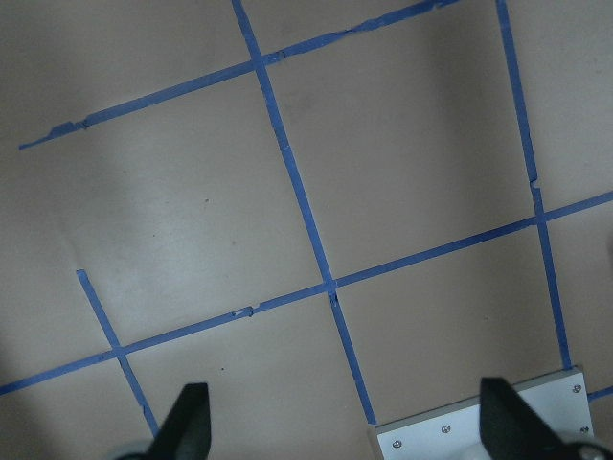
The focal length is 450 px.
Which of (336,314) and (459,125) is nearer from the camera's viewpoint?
(459,125)

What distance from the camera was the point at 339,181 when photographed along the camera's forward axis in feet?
1.507

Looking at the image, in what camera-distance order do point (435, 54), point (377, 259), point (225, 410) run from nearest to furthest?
point (435, 54) → point (377, 259) → point (225, 410)

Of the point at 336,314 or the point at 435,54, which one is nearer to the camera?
the point at 435,54

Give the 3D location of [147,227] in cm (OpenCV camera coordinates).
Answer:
(-16.7, -0.4, 46.2)

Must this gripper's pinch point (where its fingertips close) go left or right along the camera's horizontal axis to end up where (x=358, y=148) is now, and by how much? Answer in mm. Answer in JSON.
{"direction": "right", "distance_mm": 39}

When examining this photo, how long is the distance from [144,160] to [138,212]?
54mm

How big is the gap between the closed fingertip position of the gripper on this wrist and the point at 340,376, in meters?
0.374

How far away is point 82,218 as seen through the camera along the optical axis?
456 mm

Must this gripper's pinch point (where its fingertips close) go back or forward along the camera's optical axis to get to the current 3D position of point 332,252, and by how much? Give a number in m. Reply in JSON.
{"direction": "forward", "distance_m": 0.318}

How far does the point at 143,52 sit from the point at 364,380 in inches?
16.58

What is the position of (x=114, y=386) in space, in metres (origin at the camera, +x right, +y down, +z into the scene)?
(-0.220, 0.177, 0.505)

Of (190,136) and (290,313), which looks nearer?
(190,136)

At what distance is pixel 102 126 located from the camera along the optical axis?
17.11 inches

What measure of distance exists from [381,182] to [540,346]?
0.276 meters

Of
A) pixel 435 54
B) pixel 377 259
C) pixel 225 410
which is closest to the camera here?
pixel 435 54

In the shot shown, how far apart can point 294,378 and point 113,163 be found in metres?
0.305

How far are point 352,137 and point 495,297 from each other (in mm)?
243

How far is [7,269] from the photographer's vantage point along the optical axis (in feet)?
1.531

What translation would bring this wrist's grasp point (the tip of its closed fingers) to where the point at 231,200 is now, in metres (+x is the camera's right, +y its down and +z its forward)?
(-0.091, -0.089, 0.299)

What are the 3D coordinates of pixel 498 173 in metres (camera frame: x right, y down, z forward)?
(0.200, -0.060, 0.466)

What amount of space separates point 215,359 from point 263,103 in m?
0.286

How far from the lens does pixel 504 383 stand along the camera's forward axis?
5.40 inches

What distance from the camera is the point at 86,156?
0.441 m

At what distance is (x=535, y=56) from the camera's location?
0.437 m

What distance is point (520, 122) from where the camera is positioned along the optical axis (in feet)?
1.486

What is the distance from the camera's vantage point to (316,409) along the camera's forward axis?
526 mm
